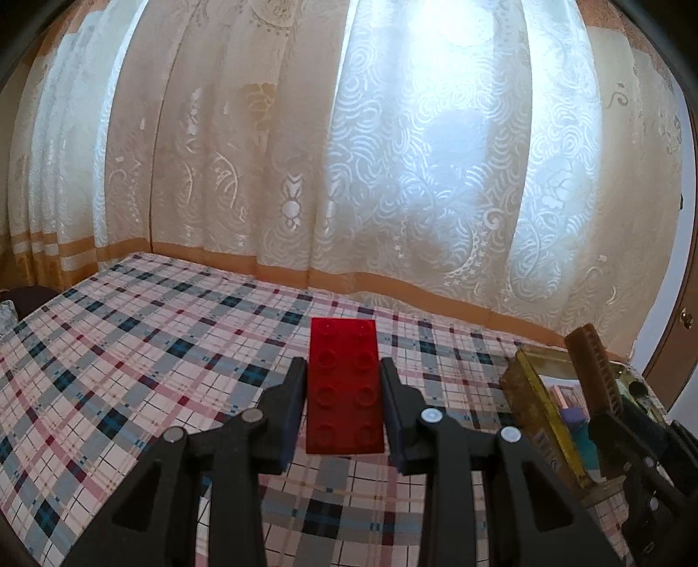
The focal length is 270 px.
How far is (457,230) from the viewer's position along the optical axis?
0.323 metres

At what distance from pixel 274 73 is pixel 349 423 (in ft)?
1.270

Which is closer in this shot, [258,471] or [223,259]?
[258,471]

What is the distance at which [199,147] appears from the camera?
1.014 ft

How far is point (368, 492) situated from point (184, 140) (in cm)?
47.8

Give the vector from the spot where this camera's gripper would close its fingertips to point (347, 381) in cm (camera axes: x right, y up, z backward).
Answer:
(0.3, 0.1, 2.5)

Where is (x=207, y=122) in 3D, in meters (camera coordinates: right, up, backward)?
(-0.195, 0.256, -0.290)

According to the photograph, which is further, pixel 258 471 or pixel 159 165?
pixel 159 165

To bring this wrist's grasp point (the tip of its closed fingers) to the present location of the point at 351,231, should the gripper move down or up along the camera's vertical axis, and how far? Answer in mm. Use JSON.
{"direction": "up", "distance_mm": 124}

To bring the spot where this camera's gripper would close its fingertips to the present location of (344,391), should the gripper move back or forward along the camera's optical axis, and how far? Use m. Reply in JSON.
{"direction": "back", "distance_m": 0.028}

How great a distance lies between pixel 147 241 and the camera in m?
0.394

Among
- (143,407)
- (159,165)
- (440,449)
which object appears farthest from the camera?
(159,165)

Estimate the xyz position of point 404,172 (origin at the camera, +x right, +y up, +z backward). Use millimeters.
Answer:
(86, 171, -329)

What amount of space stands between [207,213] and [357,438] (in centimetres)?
38.7

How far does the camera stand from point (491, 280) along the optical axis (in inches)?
13.53

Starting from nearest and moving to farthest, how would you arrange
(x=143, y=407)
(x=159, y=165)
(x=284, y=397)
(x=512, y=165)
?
(x=284, y=397) < (x=143, y=407) < (x=512, y=165) < (x=159, y=165)

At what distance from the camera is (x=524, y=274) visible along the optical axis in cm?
32.9

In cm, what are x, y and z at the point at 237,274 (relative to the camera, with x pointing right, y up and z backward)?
(-15.9, 3.6, -38.8)

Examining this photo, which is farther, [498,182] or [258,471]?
[498,182]

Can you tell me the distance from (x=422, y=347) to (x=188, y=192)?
0.406 m

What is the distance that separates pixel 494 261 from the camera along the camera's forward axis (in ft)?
1.073

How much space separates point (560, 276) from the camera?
1.012ft

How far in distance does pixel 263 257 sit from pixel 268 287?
0.045m

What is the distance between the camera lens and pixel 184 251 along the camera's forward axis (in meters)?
0.393

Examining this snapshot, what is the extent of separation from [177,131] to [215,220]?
16.9 centimetres

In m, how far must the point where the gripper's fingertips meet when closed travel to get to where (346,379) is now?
0.025

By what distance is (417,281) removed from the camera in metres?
0.376
